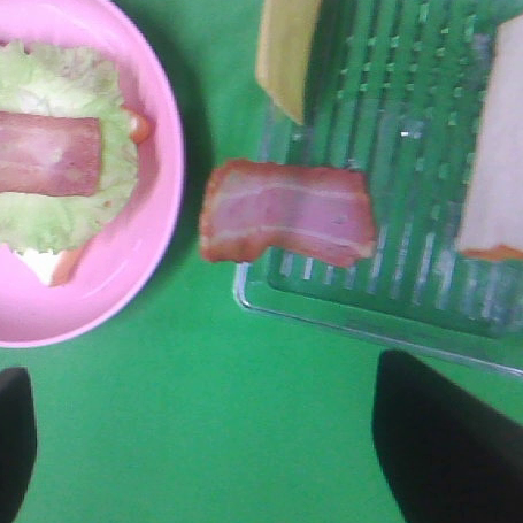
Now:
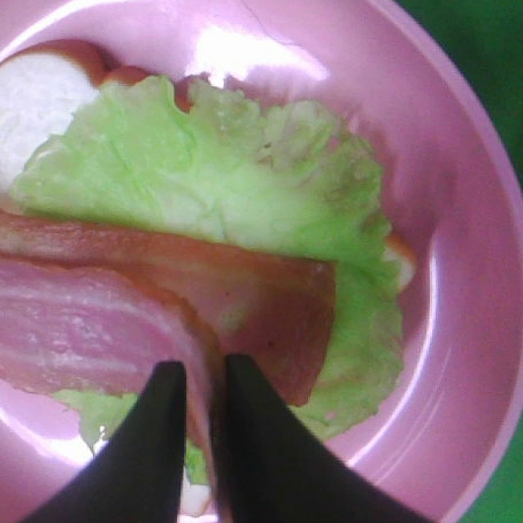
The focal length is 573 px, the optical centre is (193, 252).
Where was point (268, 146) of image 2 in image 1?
[67, 68]
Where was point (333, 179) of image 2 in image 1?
[98, 81]
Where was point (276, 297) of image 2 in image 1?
[70, 136]
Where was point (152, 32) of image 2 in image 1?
[21, 27]
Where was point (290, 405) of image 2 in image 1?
[83, 196]
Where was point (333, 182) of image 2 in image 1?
[98, 82]
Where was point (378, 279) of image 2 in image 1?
[121, 126]
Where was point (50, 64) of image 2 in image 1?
out of view
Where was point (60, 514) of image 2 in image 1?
on the gripper
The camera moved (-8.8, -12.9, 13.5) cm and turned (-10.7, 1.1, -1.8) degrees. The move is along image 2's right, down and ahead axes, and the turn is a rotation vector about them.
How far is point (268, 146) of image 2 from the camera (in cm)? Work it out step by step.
Same point in image 1: (67, 68)
Lens distortion: small
Without the rotation = (67, 68) rotated by (10.7, -1.1, 1.8) degrees = (52, -65)
Disparity in x = 52 − 268 = -216 px
Pixels from centre = 52 − 193 = -141 px
Depth = (focal length × move right − pixels from centre × move ahead) ÷ disparity = (573 × (-8.8) − (-141) × 13.5) ÷ (-216) = (-5042.4 − (-1903.5)) ÷ (-216) = -3138.9 ÷ (-216) = 14.5 cm
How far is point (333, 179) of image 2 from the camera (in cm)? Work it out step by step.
Same point in image 1: (98, 81)
Lens distortion: small
Without the rotation = (98, 81) rotated by (10.7, -1.1, 1.8) degrees = (86, -48)
Disparity in x = 86 − 333 = -247 px
Pixels from centre = 86 − 193 = -107 px
Depth = (focal length × move right − pixels from centre × move ahead) ÷ disparity = (573 × (-8.8) − (-107) × 13.5) ÷ (-247) = (-5042.4 − (-1444.5)) ÷ (-247) = -3597.9 ÷ (-247) = 14.6 cm
